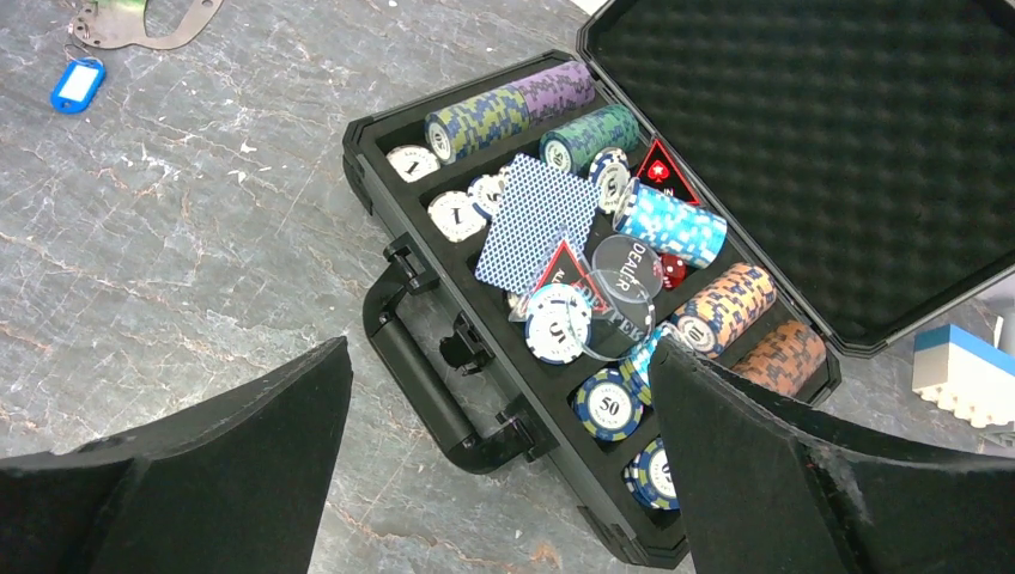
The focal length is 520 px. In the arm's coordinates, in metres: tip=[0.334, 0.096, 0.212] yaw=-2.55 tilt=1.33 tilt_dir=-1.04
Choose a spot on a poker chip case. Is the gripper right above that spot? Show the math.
Poker chip case: at (358, 156)
Where the gripper would land: (427, 446)
Gap right in the image ≈ -0.061 m
Gap up in the image ≈ 0.170 m
Image right, in the arm's axes = (cos(yaw), sin(yaw)) = (cos(-2.55), sin(-2.55)) = (-0.830, -0.558)
Image up, in the arm's axes = (-sin(yaw), cos(yaw)) = (0.558, -0.830)
Move = gap right × image right + gap up × image up = -0.061 × (-0.830, -0.558) + 0.170 × (0.558, -0.830) = (0.145, -0.107) m
Goal = tip + move = (0.334, 0.096) + (0.145, -0.107) = (0.479, -0.011) m
Length of the move = √(0.145² + (-0.107)²) = 0.180 m
Lined up (within 0.02 m)? 0.180 ≥ 0.02, so no
